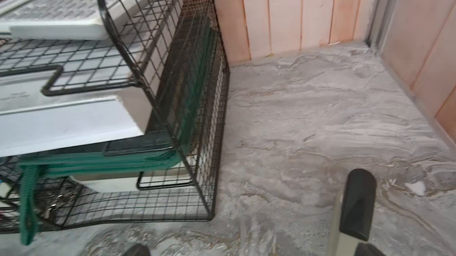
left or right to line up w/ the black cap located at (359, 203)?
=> right
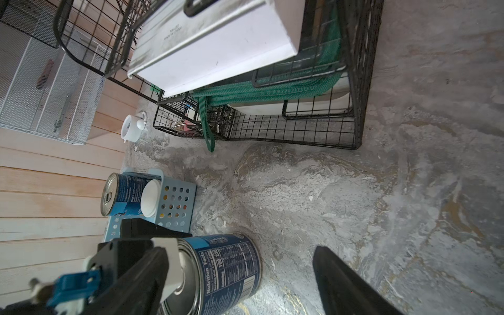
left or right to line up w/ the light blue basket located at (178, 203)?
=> left
